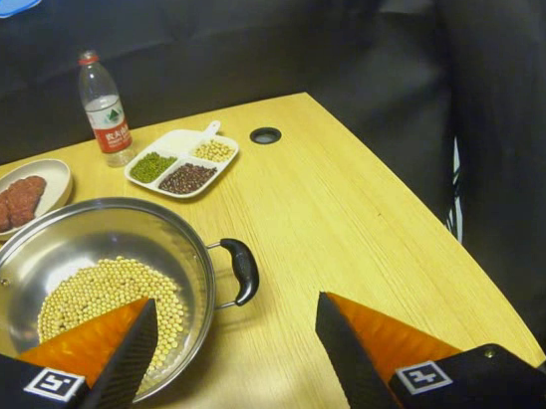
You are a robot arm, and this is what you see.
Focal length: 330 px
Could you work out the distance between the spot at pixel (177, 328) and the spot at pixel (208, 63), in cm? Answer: ~51.2 cm
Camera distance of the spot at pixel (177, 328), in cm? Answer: ~26.3 cm
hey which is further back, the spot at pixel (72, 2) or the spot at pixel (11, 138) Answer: the spot at pixel (11, 138)
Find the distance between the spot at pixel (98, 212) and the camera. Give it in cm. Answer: ~32.7 cm
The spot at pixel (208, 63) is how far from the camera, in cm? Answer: ~53.4 cm
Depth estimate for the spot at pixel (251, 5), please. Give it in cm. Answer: ~47.1 cm
